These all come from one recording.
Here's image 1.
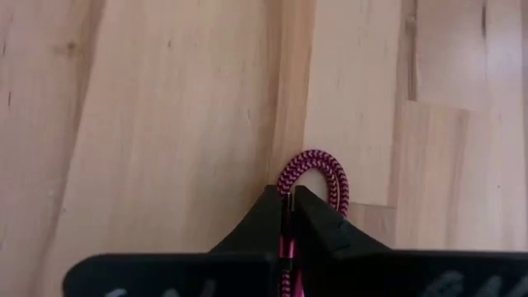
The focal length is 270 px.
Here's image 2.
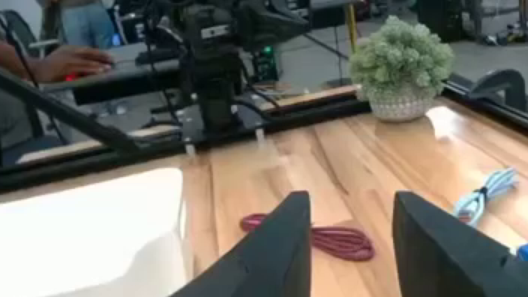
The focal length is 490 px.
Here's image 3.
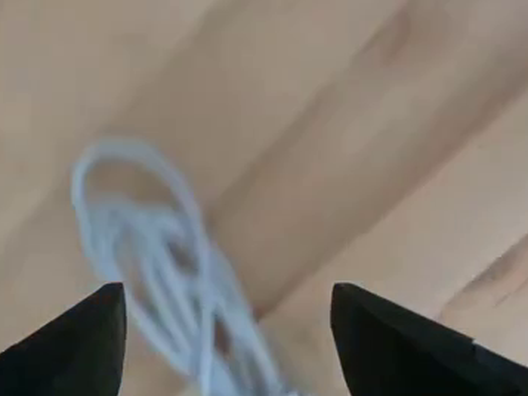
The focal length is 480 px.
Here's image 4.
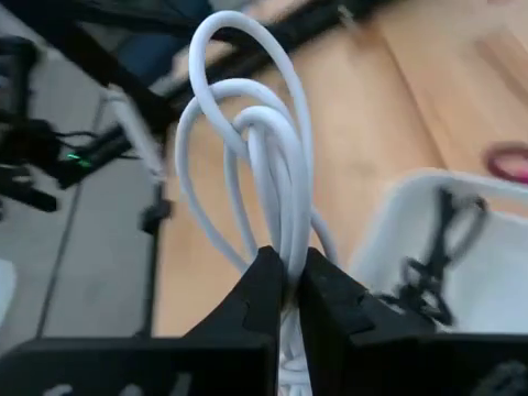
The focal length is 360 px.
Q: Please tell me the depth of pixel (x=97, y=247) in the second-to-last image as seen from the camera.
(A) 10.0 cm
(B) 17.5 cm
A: B
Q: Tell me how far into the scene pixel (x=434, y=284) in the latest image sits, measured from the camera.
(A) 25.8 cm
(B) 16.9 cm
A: A
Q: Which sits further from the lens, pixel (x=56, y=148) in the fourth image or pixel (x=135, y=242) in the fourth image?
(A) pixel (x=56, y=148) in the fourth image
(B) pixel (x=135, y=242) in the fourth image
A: A
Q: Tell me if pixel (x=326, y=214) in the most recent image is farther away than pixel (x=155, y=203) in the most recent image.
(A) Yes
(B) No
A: B
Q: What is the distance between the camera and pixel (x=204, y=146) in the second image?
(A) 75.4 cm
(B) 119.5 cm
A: A
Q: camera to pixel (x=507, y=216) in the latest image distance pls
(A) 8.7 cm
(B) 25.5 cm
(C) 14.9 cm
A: B
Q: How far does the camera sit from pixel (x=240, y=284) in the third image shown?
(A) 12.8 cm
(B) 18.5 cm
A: B
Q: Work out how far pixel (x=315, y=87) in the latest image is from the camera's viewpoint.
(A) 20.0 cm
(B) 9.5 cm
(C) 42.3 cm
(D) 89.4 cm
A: C
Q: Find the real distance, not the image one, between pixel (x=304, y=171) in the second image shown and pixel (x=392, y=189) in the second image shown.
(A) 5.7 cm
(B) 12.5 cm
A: B
